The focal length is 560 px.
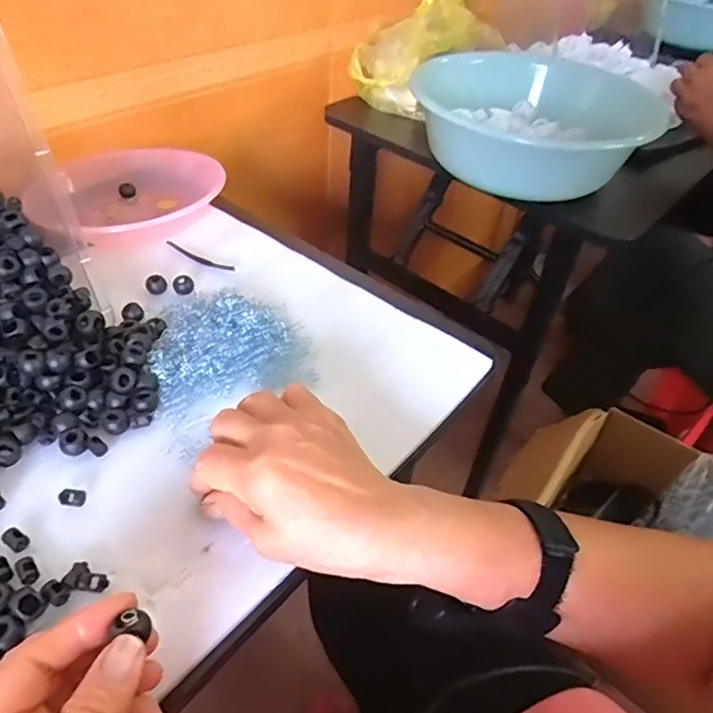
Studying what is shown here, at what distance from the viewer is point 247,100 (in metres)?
0.783

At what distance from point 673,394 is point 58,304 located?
1103 mm

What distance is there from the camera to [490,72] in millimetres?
719

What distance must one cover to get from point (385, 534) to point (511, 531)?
2.81 inches

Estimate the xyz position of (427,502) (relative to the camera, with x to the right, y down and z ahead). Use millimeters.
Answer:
(40, 81, 310)

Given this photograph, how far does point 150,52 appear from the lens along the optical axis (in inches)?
25.87

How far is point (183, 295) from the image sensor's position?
0.485 metres

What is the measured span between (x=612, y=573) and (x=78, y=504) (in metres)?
0.316

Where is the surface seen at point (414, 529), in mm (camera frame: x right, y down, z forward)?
(30, 91, 293)

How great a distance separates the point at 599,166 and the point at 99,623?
594mm

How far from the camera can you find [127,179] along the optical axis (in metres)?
0.608

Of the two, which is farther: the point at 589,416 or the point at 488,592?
the point at 589,416

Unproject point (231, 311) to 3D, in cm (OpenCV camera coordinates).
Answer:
(-10.1, -3.6, 44.9)

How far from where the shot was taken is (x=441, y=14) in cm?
73.0

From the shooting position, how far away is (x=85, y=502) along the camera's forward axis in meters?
0.341

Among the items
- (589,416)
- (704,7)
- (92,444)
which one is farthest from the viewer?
(704,7)

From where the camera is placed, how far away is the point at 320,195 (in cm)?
93.9

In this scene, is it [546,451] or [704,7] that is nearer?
[546,451]

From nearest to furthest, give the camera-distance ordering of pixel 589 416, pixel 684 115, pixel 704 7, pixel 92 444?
pixel 92 444 → pixel 589 416 → pixel 684 115 → pixel 704 7

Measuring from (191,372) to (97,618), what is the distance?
0.195 metres

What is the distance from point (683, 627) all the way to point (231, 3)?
2.566 feet

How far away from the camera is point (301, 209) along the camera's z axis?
922mm

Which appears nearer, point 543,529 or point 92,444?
point 543,529
